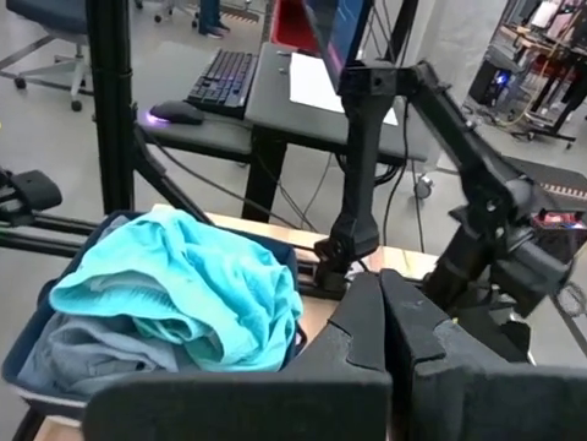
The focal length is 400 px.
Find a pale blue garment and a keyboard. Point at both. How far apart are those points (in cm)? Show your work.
Pale blue garment: at (174, 273), depth ≈ 42.6 cm
Keyboard: at (218, 97), depth ≈ 100.8 cm
Offset in the image plane ≈ 39.5 cm
Depth offset = 100.8 - 42.6 = 58.2 cm
Distance = √(offset in the image plane² + depth offset²) = √(39.5² + 58.2²) = 70.3 cm
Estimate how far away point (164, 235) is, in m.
0.446
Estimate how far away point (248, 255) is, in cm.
52.4
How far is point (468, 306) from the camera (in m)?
0.552
